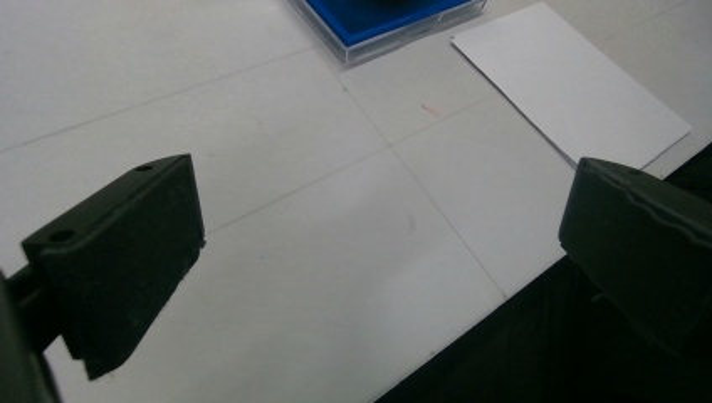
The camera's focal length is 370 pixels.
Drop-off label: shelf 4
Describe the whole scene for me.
Two dark gripper fingers stand open over a pale tabletop marked with thin crossing lines. Beyond them are a clear-sided box with a blue inside, cut off by the top of the frame, and a flat white rectangle that looks like paper or card. The area past the table's edge at the lower right is very dark.
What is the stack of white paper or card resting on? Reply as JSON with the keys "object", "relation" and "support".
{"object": "white paper or card", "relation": "on", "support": "white tabletop"}
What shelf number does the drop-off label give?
Shelf 4
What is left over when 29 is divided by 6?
5
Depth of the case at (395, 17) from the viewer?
25.1 cm
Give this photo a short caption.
Open gripper above a white table
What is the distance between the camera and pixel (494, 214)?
20.9 cm
